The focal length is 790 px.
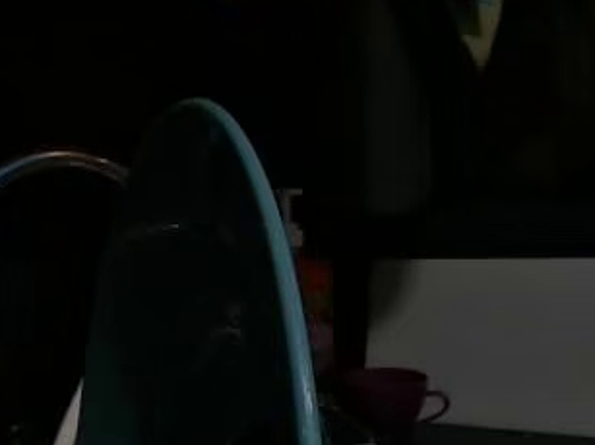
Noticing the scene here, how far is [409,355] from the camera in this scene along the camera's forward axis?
0.914 metres

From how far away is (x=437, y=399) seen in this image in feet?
2.919

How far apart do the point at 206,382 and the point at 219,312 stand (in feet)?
0.059

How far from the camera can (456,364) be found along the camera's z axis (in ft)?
2.930

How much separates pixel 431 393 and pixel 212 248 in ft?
2.516

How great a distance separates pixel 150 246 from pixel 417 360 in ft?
2.497

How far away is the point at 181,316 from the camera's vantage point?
178mm

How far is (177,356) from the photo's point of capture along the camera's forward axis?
0.181 meters

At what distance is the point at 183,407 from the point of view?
17.7 centimetres

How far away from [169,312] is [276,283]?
9.4 cm

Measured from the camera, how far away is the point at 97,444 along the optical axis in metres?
0.209

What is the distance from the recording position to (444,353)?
900 millimetres

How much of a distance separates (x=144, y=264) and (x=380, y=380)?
0.695m

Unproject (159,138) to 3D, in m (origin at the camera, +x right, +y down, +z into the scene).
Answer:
(-0.030, -0.018, 0.172)

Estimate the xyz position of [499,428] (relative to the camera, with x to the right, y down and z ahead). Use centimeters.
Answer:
(22.2, 22.8, 86.6)

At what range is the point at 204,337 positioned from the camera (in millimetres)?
168

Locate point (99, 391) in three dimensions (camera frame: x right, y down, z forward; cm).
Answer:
(-5.4, 4.6, 20.8)
